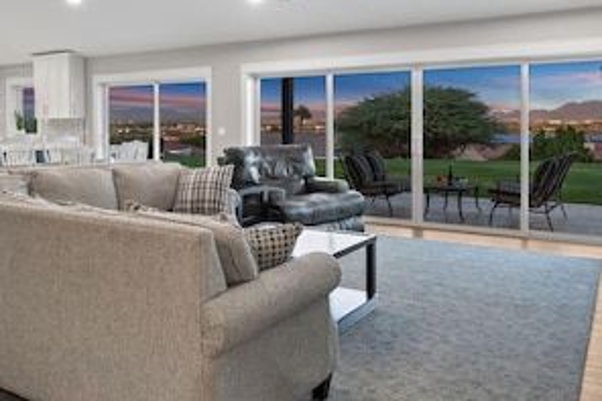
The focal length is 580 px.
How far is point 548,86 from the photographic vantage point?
650 cm

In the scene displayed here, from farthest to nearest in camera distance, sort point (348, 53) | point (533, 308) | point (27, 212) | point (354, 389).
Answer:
point (348, 53), point (533, 308), point (354, 389), point (27, 212)

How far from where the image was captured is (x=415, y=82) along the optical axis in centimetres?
694

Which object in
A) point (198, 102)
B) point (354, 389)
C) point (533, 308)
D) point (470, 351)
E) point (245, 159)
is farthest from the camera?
point (198, 102)

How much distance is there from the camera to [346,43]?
7.16 meters

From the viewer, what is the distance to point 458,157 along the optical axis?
6.97 m

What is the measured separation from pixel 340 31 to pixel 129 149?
3.14 meters

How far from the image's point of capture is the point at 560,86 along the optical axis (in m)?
6.47

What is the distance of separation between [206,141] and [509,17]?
4464 millimetres

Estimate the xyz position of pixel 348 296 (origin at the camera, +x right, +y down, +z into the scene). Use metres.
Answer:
(0.29, 0.59, 3.96)

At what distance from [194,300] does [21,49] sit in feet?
29.3

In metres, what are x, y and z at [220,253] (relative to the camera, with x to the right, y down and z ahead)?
(-0.29, 0.17, 2.05)

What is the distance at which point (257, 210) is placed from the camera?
18.3 ft

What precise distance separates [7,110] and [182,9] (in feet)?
17.6

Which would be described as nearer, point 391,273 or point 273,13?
point 391,273

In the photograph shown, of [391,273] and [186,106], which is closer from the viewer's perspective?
[391,273]

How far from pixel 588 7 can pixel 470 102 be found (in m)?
1.54

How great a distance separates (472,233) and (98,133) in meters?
6.19

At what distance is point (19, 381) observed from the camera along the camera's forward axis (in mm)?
2342

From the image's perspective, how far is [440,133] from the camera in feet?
23.1

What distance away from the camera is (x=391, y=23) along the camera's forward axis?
6.72 metres

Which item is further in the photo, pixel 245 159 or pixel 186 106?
pixel 186 106

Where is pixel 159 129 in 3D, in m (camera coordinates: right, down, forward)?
(-2.33, -1.19, 9.29)
